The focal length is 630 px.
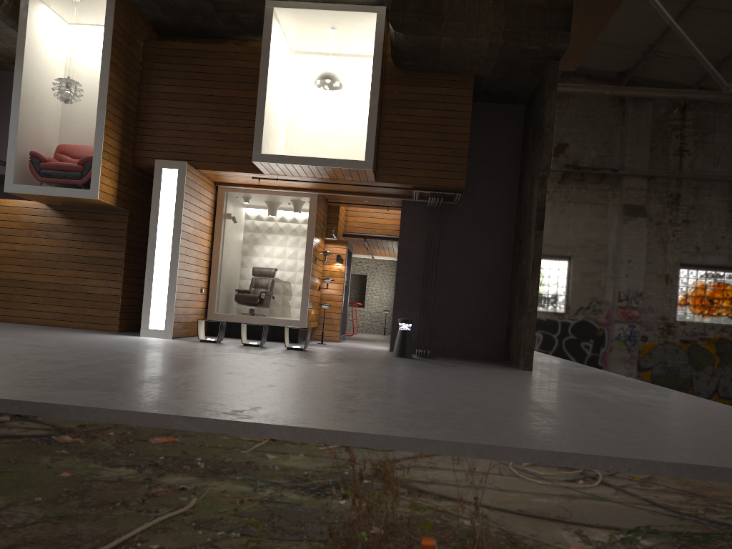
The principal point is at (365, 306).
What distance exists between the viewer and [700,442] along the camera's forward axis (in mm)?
4687

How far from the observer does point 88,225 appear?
11560 millimetres

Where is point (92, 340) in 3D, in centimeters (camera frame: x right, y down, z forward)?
(-400, 50, 927)

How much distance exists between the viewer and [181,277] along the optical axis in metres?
11.2

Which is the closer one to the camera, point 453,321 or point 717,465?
point 717,465

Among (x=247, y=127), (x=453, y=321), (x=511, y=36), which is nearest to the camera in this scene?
(x=511, y=36)

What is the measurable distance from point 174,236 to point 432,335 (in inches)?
205

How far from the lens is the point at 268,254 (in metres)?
14.3

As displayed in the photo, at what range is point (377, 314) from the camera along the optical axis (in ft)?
72.4

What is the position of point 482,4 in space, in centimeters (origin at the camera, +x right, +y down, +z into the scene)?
(180, -465, 975)

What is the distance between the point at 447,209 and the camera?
12.6 metres

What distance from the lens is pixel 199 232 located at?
11.9m

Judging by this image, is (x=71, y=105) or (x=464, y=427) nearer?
(x=464, y=427)

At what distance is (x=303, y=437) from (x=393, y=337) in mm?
8662

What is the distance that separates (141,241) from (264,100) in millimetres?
3836

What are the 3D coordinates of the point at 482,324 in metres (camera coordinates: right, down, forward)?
(2.29, 0.36, 12.50)

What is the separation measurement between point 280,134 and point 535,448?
9226mm

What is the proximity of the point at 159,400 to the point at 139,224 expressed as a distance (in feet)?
27.2

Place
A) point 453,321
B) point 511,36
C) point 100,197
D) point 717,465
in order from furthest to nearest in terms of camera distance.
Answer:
point 453,321 > point 100,197 > point 511,36 > point 717,465

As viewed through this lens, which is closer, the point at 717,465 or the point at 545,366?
the point at 717,465

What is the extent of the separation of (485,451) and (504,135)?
9.81 metres

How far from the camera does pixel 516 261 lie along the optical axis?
12.0 m

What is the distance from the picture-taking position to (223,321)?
10926 mm
